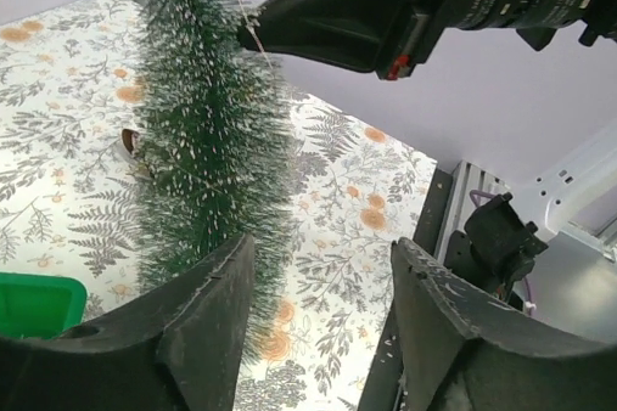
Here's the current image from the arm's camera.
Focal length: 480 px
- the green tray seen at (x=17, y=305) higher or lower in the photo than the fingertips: Lower
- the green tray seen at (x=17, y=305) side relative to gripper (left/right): Left
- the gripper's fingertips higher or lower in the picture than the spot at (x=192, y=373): Higher
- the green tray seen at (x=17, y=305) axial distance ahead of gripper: 100 millimeters
